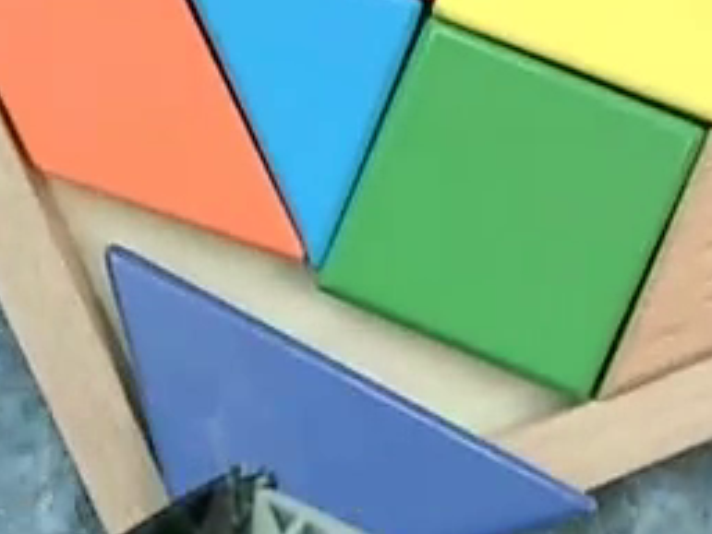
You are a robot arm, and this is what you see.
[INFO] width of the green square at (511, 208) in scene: 0.035 m
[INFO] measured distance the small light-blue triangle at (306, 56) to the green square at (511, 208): 0.030 m
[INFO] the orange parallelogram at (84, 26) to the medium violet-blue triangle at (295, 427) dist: 0.054 m
